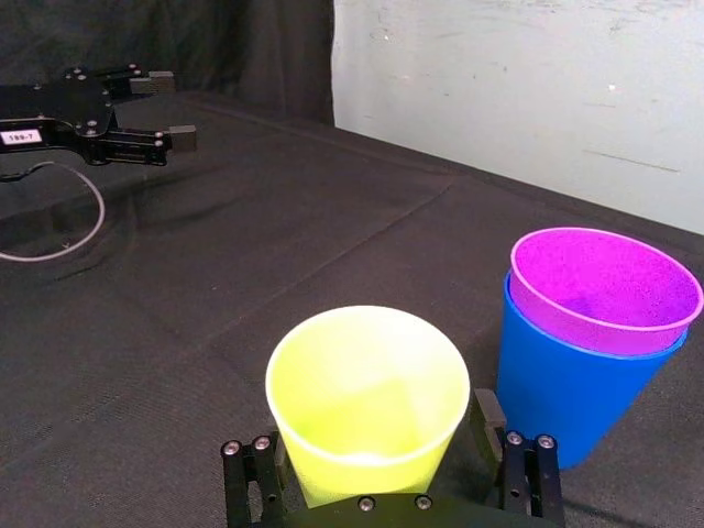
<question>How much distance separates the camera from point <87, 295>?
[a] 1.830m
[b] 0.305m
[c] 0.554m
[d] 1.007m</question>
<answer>b</answer>
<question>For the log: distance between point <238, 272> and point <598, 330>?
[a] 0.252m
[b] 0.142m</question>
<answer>a</answer>
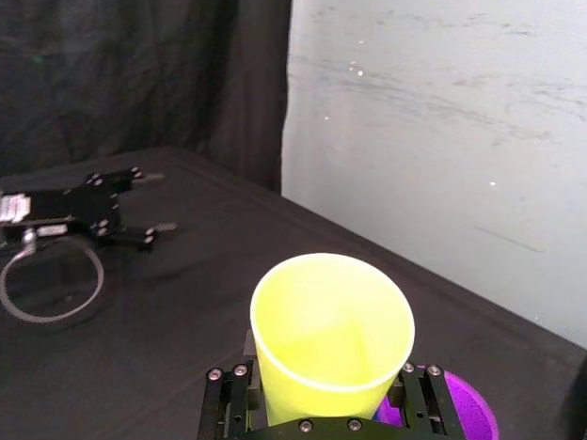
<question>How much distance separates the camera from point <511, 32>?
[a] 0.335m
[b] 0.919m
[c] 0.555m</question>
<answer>c</answer>
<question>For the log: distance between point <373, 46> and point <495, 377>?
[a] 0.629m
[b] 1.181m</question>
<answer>a</answer>
